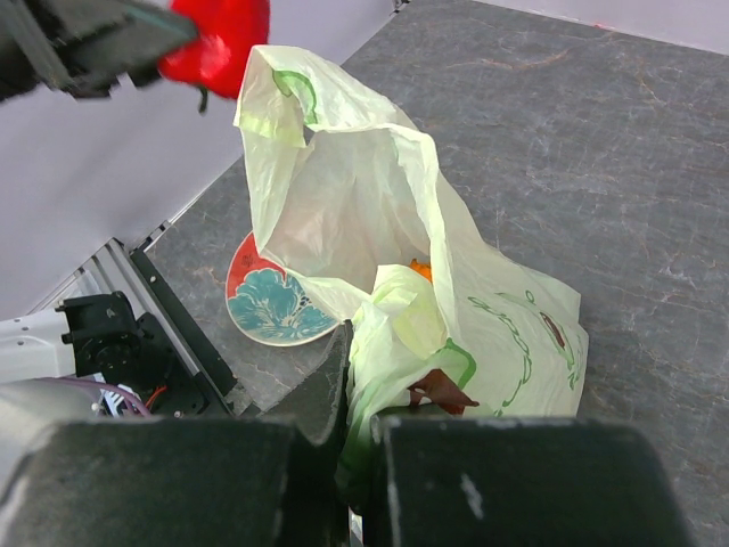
the spot at pixel (541, 145) distance from viewpoint: 22 in.
line length the spot at pixel (541, 145) to the spot at pixel (101, 128): 25 in.
camera-to-spot at pixel (532, 238) distance: 20 in.
which nearer the spot at pixel (620, 67) or the spot at pixel (125, 58): The spot at pixel (125, 58).
measured depth of the spot at pixel (400, 367): 4 in.
the spot at pixel (101, 128) depth (from camera): 27 in.
measured distance the spot at pixel (400, 367) to the spot at pixel (532, 238): 18 in.
straight-line distance the spot at pixel (620, 67) to the spot at pixel (447, 507): 28 in.
